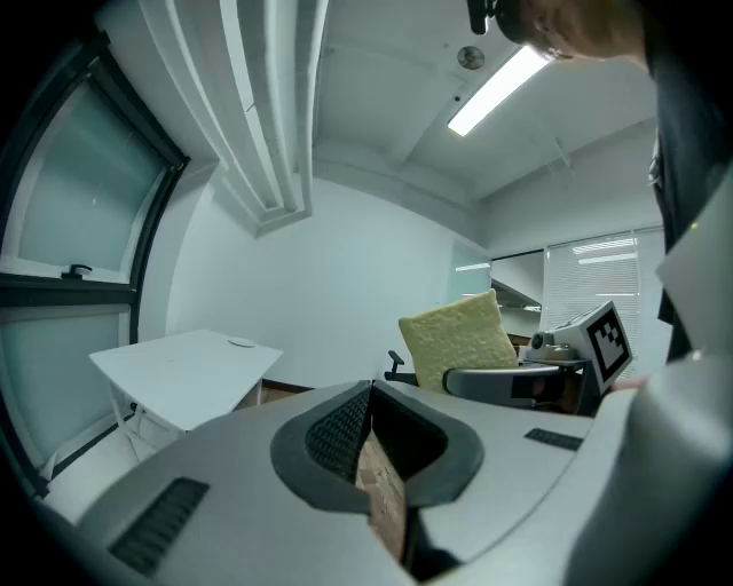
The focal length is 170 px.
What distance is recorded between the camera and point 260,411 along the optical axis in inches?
2.54

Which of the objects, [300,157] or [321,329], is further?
[321,329]

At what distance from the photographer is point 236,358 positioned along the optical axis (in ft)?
2.285

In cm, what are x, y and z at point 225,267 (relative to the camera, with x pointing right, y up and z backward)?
(-120.2, 21.9, -120.2)

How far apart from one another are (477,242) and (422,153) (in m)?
1.581

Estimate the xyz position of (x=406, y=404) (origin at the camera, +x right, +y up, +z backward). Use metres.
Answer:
(0.018, -0.054, -0.074)

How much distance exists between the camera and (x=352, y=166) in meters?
2.016

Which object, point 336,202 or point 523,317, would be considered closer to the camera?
point 336,202

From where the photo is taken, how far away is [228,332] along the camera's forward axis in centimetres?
143.1

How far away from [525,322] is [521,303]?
0.619 m

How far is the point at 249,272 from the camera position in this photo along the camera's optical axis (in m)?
1.591

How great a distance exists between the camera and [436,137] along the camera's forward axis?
168.2cm

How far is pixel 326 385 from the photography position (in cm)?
181.8

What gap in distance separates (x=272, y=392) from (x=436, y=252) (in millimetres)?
2614

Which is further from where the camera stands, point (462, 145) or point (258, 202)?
point (462, 145)

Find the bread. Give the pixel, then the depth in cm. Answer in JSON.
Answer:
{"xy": [458, 339], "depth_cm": 14.8}

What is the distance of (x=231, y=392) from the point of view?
17.86 inches

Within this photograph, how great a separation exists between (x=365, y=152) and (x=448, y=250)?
181.8cm
